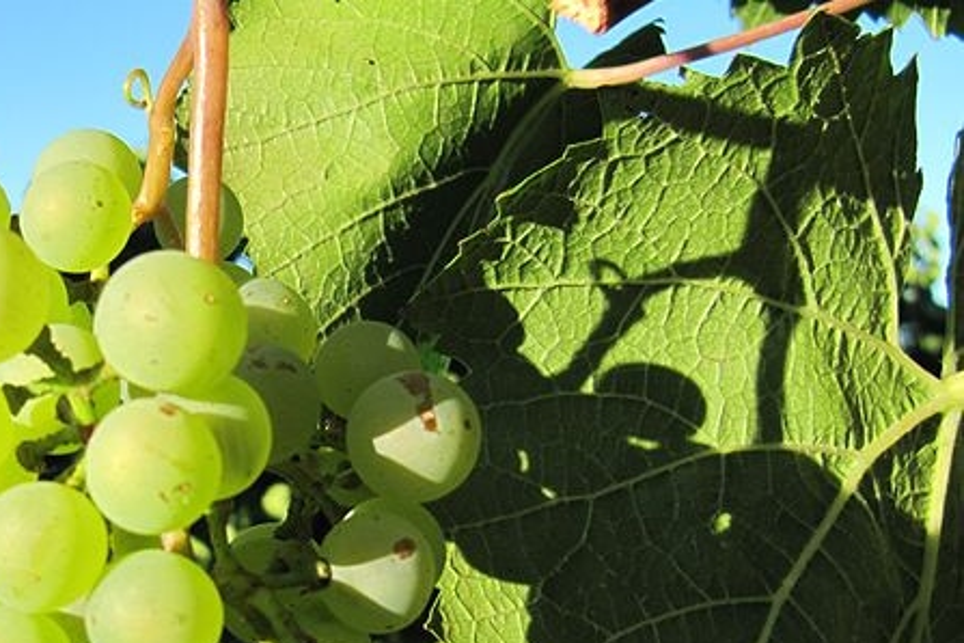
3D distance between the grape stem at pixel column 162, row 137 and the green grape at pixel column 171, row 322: 0.03 m
